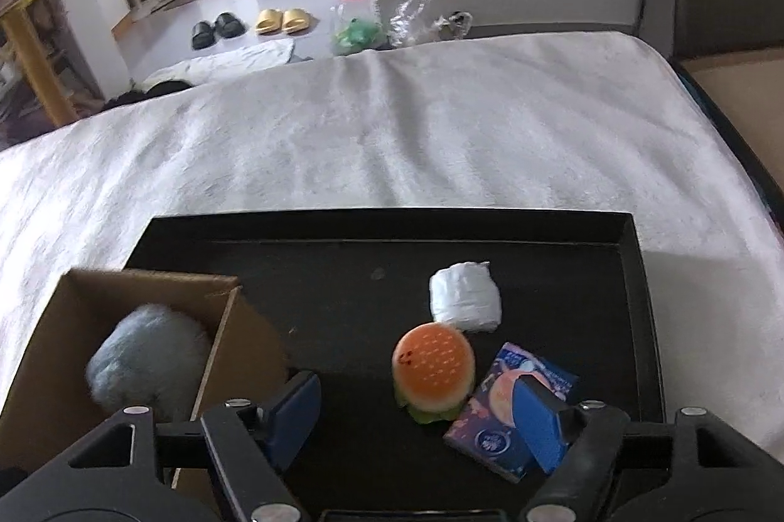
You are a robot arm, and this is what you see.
> In the photo, does the blue tissue pack lie right or left of the box @ [58, 351]?
Right
> is the white cloth roll less than 1 inch across
No
> Please say whether the white cloth roll appears left or right of the tray @ [635, 295] in the photo.
Left
> Compared to the white cloth roll, which way vertically is the blue tissue pack in the image, down or up?
Down
> With the tray @ [635, 295] as the fixed target, is the blue tissue pack moved down or up in the image?
Up
> If the tray @ [635, 295] stays put, which way does the burger toy go to reach it, right or left?
Right
